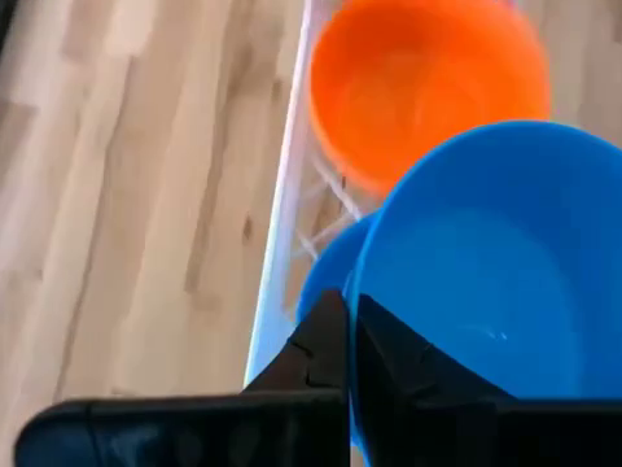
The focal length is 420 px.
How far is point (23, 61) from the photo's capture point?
41.8 centimetres

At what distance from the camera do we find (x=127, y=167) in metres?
0.40

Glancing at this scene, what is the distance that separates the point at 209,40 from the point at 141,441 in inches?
17.77

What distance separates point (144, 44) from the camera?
423 millimetres

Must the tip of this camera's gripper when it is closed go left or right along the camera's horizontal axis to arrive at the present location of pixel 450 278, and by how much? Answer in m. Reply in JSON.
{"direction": "right", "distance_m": 0.039}

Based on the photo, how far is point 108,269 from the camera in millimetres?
389

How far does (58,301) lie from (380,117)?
1.090 feet

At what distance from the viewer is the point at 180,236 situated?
39.4 centimetres

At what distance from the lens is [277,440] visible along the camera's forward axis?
36mm

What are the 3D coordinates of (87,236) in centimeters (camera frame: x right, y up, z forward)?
(-21.0, -0.3, 39.3)

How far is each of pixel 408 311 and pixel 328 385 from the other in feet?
0.29

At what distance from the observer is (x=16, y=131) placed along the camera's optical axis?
0.41 meters

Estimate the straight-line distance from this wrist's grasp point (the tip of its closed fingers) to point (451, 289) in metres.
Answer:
0.06

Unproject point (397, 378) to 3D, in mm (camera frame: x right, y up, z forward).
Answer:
(14, -23, 65)

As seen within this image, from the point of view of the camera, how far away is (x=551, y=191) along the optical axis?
140 millimetres

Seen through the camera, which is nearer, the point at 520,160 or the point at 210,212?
the point at 520,160

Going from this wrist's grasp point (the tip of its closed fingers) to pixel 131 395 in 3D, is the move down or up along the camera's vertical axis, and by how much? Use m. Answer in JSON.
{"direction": "down", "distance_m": 0.124}

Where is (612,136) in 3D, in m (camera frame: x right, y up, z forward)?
(0.303, 0.097, 0.417)

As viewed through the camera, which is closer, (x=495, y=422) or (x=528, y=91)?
(x=495, y=422)

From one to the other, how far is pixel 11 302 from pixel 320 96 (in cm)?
35.5

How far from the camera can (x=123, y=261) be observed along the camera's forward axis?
0.39m

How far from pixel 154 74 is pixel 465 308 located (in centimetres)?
38.8

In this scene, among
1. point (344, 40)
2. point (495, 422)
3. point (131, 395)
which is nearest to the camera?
point (495, 422)

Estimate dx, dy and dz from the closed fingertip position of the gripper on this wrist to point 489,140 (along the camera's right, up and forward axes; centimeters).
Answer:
(4.3, 4.8, 1.8)

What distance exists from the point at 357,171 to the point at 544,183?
90mm

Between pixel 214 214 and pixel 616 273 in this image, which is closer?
pixel 616 273

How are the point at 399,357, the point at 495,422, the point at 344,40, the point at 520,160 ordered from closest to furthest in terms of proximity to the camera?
the point at 495,422, the point at 399,357, the point at 520,160, the point at 344,40
